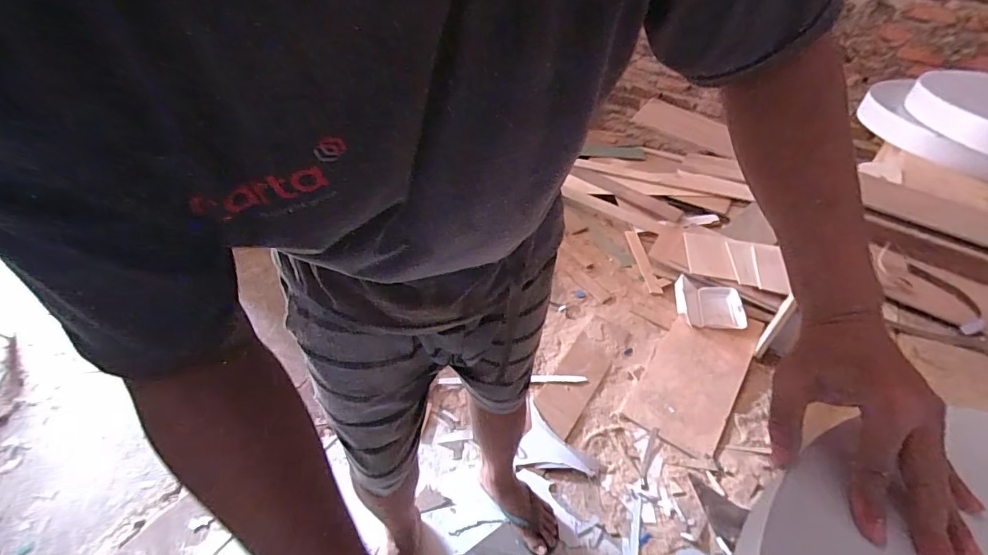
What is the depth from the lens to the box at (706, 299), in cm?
161.6
